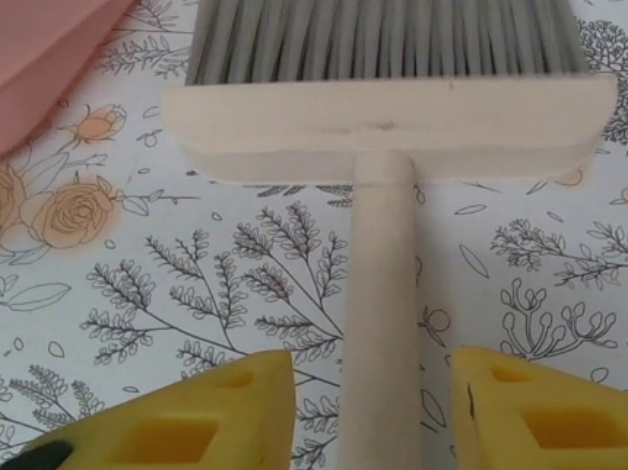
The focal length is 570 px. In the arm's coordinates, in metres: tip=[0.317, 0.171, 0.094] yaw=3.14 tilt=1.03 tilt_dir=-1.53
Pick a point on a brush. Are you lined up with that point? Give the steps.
Brush: pixel (390, 121)
Going straight down, the gripper lands at: (388, 431)
Gap right in the picture ≈ 0.004 m
Gap up in the picture ≈ 0.093 m
Picture right, in the arm's axes = (cos(yaw), sin(yaw)) = (cos(3.14), sin(3.14)) = (-1.000, 0.002)
Picture up, in the arm's axes = (-sin(yaw), cos(yaw)) = (-0.002, -1.000)
Move = gap right * picture right + gap up * picture up = 0.004 * (-1.000, 0.002) + 0.093 * (-0.002, -1.000) = (-0.004, -0.093) m
New position = tip + move = (0.317, 0.171) + (-0.004, -0.093) = (0.313, 0.078) m
Distance to move = sqrt((-0.004)^2 + (-0.093)^2) = 0.093 m
Lined up (within 0.02 m)? 0.093 >= 0.02, so no
